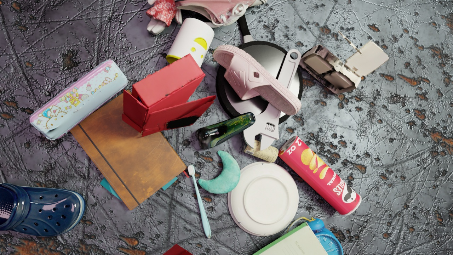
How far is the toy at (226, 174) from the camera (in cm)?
78.2
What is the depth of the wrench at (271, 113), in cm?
79.1
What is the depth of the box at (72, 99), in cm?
72.2
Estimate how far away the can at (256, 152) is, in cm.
80.0
